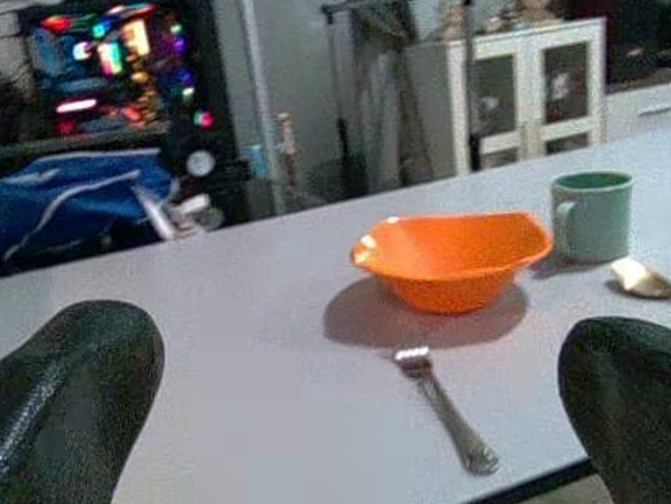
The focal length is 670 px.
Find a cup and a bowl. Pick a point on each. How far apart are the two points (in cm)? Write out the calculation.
Cup: pixel (591, 199), depth ~ 64.5 cm
Bowl: pixel (442, 263), depth ~ 68.3 cm
Gap across the image ~ 15.1 cm
Depth gap = 68.3 - 64.5 = 3.8 cm
Total distance = sqrt(gap across the image**2 + depth gap**2) = sqrt(15.1**2 + 3.8**2) = 15.6 cm
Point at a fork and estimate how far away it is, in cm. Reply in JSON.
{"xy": [478, 457], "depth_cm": 40.6}
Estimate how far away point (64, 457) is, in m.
0.07
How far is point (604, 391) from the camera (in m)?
0.09
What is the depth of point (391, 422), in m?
0.46
